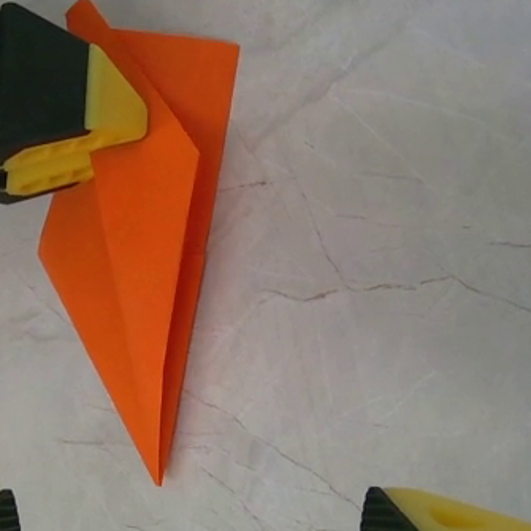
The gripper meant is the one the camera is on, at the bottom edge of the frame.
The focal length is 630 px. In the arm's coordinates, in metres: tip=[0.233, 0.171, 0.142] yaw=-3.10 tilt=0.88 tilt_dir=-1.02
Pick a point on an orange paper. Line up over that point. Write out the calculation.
Orange paper: at (126, 235)
Going straight down, the gripper lands at: (399, 485)
Error right in the image ≈ -0.097 m
Error up in the image ≈ 0.100 m
Image right, in the arm's axes = (cos(yaw), sin(yaw)) = (cos(-3.10), sin(-3.10)) = (-0.999, -0.042)
Image up, in the arm's axes = (-sin(yaw), cos(yaw)) = (0.042, -0.999)
Move = error right * image right + error up * image up = -0.097 * (-0.999, -0.042) + 0.100 * (0.042, -0.999) = (0.101, -0.096) m
Goal = tip + move = (0.233, 0.171) + (0.101, -0.096) = (0.334, 0.075) m
Length of the move = sqrt(0.101^2 + (-0.096)^2) = 0.139 m
Lined up already (within 0.02 m)? 0.139 >= 0.02, so no
